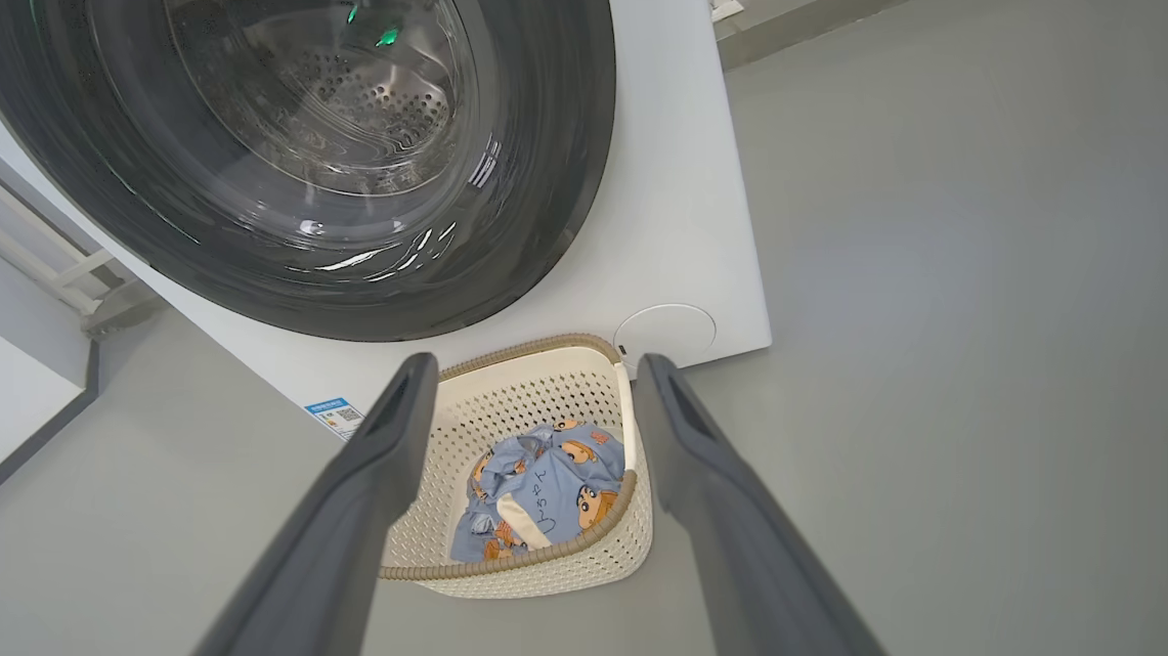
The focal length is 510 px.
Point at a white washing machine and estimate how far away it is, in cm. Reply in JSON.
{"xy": [373, 120], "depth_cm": 44.6}
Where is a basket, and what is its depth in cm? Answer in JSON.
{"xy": [546, 381], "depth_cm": 55.2}
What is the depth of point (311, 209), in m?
0.48
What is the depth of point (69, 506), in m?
1.01
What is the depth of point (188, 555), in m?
0.74
